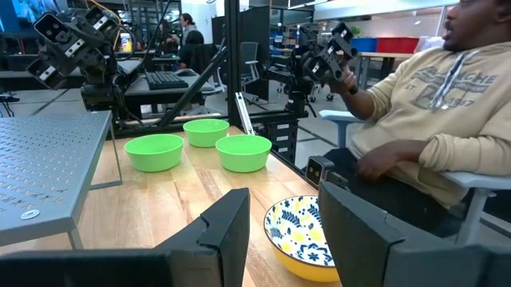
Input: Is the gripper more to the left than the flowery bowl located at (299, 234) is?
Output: Yes
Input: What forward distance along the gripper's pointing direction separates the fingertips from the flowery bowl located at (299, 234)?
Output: Approx. 18.0 centimetres
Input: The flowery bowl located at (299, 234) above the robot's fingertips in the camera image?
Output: No
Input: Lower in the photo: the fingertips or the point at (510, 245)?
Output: The point at (510, 245)
